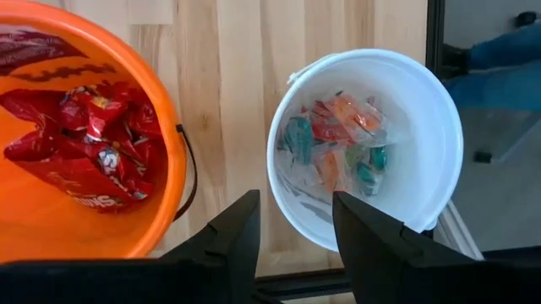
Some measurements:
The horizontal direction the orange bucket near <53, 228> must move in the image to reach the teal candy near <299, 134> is right.
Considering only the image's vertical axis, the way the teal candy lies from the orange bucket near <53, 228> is up.
